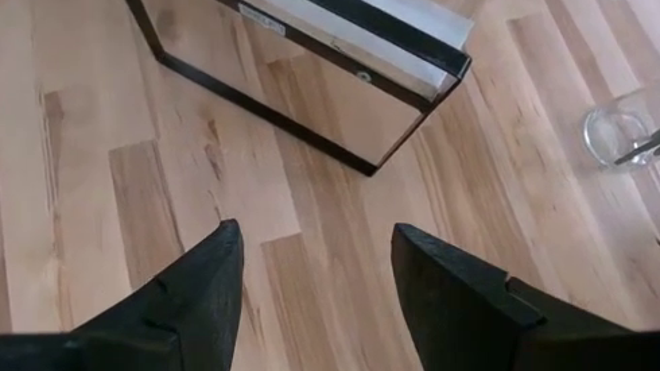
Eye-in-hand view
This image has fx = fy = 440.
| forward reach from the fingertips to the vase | 24 cm |
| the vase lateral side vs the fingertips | right |
